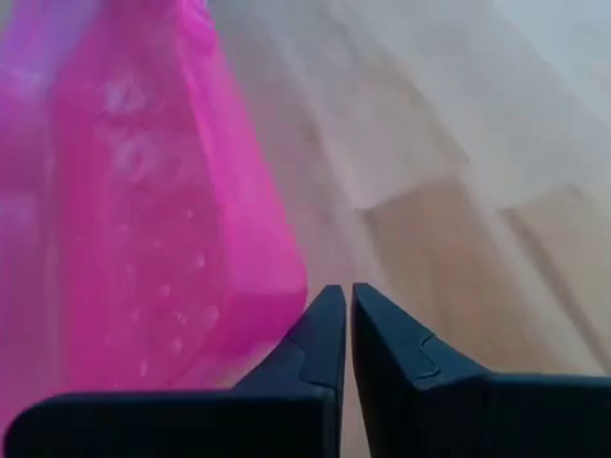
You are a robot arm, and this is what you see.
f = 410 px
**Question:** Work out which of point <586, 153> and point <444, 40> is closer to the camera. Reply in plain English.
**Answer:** I'd say point <586, 153>.

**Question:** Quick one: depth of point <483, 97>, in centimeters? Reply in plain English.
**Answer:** Approximately 16.4 centimetres.

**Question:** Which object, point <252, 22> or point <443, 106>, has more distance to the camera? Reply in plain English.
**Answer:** I'd go with point <252, 22>.

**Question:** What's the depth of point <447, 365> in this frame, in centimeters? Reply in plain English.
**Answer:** Maybe 6.3 centimetres.

